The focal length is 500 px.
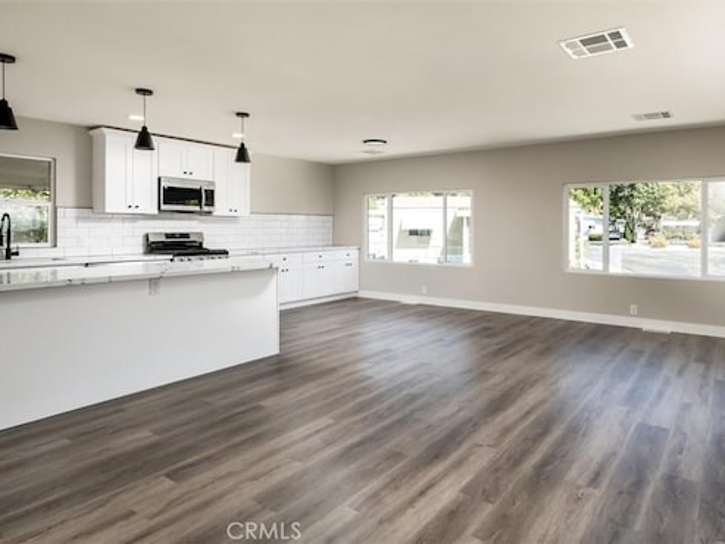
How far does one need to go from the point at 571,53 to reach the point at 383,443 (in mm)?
2937

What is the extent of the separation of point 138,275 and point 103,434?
1.18m

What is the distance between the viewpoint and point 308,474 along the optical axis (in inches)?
104

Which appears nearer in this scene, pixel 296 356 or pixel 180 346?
pixel 180 346

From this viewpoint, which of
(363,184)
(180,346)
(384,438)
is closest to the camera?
(384,438)

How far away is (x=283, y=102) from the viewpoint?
496 cm

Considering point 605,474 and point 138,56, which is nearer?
point 605,474

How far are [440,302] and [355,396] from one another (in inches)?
183

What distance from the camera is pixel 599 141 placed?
21.3 feet

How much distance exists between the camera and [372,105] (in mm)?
5016

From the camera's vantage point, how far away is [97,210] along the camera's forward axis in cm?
622

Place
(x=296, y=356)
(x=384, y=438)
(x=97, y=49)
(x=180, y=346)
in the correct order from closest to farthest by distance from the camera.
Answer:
(x=384, y=438) < (x=97, y=49) < (x=180, y=346) < (x=296, y=356)

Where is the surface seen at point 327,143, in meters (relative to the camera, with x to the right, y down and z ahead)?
(-0.49, -1.84, 7.21)

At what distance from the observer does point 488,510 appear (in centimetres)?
226

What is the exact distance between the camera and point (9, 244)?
560 cm

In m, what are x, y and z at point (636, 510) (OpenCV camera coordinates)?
(1.26, 1.10, 2.22)

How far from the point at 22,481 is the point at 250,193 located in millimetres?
5847

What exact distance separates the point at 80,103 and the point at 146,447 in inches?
147

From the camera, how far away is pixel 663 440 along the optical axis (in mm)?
2947

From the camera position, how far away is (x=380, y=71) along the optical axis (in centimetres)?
396

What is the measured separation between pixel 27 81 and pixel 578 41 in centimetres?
442

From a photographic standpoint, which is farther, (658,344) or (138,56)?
(658,344)

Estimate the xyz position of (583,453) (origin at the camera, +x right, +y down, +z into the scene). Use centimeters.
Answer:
(128, 105, 280)
